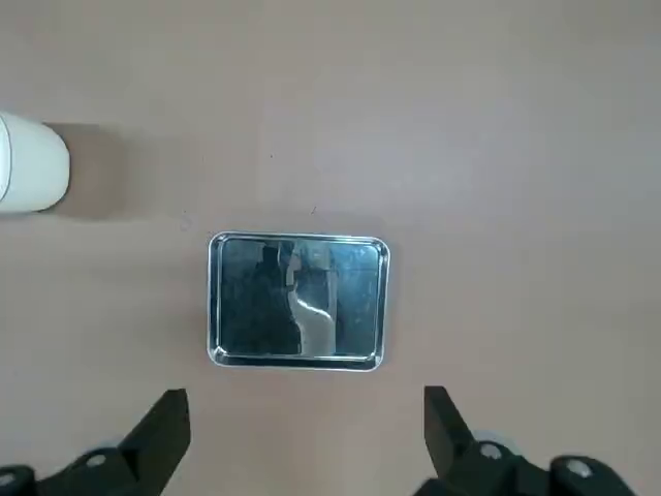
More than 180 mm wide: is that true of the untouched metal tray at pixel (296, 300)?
yep
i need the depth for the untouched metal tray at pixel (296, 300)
about 24 in
